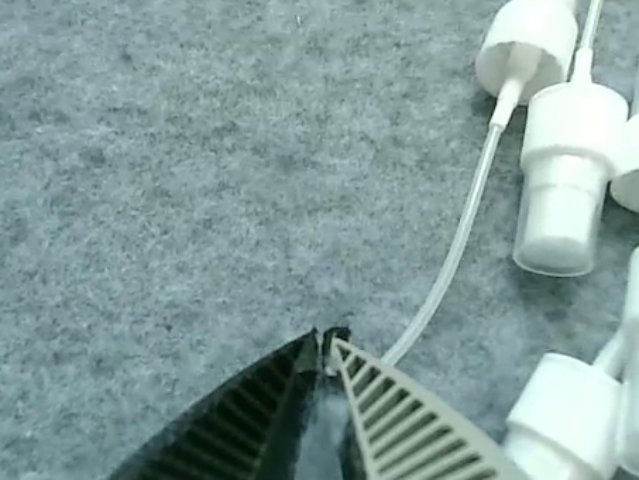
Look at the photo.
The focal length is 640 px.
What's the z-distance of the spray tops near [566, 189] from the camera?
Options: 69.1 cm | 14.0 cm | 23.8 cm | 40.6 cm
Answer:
14.0 cm
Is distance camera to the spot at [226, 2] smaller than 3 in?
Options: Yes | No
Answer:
No
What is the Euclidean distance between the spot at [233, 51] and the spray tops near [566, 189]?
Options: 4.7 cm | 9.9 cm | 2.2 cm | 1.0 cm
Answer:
9.9 cm
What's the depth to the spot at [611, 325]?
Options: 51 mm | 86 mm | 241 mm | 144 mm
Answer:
144 mm
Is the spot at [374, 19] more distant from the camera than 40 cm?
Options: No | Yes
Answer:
No
